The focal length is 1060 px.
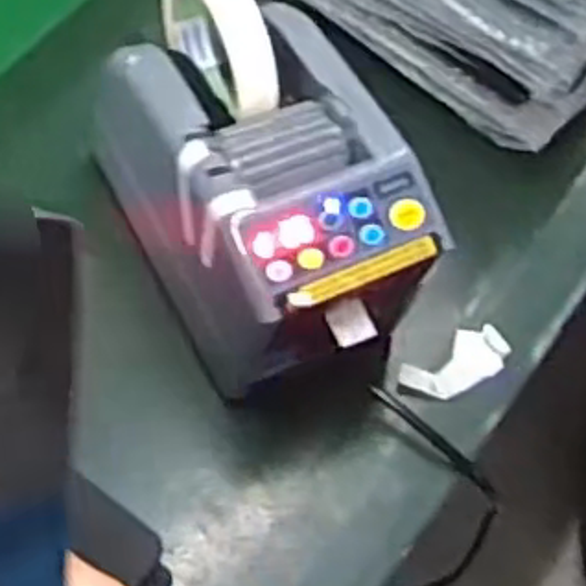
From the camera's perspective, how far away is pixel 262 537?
564 millimetres

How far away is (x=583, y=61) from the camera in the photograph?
0.660 meters

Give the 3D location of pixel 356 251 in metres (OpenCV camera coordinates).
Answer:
(0.031, -0.020, 0.512)

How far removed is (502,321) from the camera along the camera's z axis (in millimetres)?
639

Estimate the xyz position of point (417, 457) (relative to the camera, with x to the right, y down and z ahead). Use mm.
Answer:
(70, 93, 594)

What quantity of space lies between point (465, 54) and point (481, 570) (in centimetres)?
97.9

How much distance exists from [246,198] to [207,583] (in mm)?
205

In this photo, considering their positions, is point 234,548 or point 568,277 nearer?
point 234,548

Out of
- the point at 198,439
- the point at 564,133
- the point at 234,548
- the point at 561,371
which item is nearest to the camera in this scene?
the point at 234,548

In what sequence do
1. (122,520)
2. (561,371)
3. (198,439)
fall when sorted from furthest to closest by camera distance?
(561,371) > (198,439) > (122,520)

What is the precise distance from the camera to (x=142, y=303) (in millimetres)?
662

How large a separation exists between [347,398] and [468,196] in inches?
6.89

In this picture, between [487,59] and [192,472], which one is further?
[487,59]

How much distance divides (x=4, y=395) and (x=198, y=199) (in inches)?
8.62

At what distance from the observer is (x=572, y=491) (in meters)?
1.361

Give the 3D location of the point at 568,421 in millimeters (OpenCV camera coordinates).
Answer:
(355, 165, 1363)

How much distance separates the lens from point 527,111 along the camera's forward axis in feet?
2.236

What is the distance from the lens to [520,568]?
4.790 feet

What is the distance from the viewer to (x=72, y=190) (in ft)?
2.203

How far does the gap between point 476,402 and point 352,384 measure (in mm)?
72

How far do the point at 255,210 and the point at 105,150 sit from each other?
167 mm

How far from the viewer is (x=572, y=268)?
0.659 meters

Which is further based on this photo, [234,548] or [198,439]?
[198,439]
